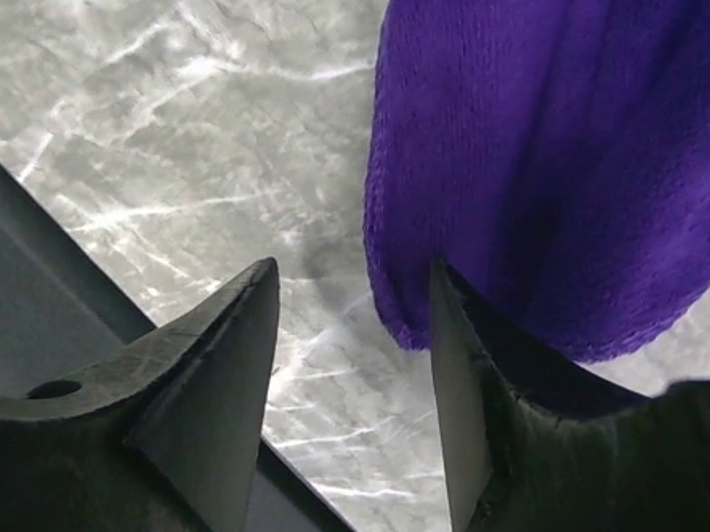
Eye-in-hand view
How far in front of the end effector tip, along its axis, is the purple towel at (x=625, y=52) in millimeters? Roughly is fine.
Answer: 21 millimeters
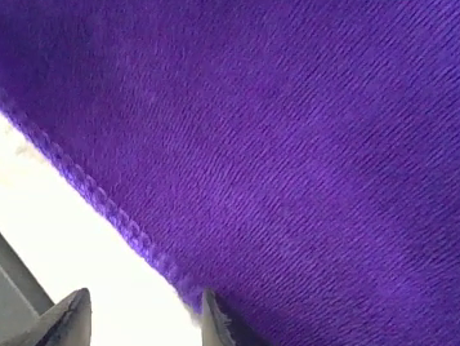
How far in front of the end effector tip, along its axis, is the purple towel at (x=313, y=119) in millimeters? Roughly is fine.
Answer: 17 millimeters
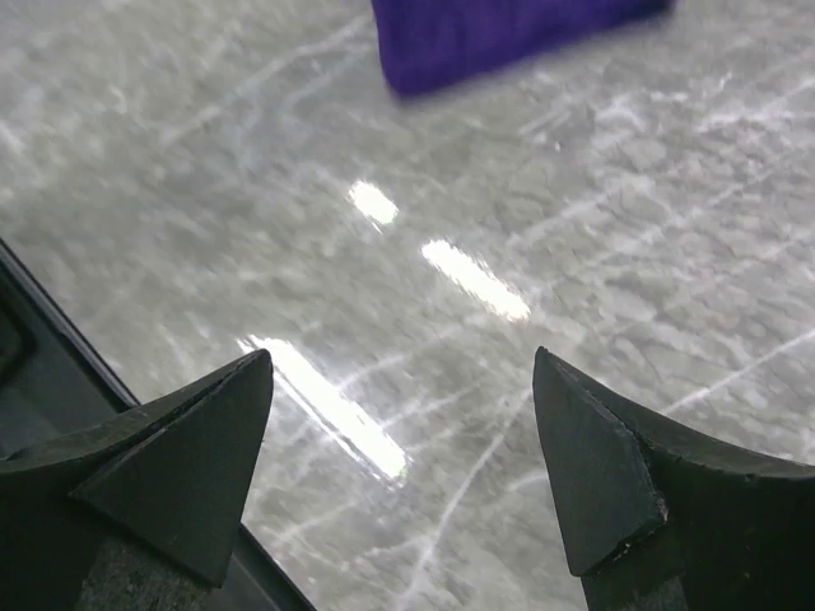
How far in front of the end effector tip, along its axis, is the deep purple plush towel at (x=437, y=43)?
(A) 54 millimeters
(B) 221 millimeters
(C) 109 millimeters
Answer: B
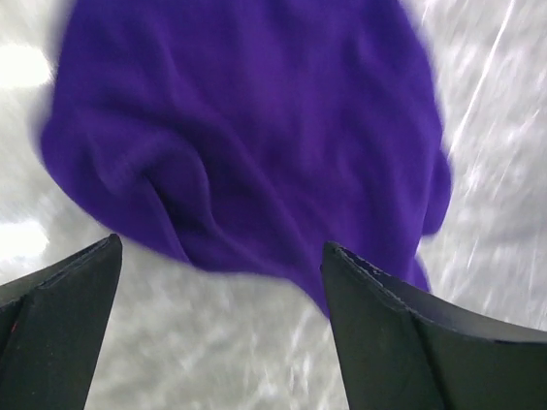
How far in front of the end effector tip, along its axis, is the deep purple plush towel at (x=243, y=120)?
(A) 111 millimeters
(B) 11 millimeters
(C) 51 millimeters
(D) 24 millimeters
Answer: A
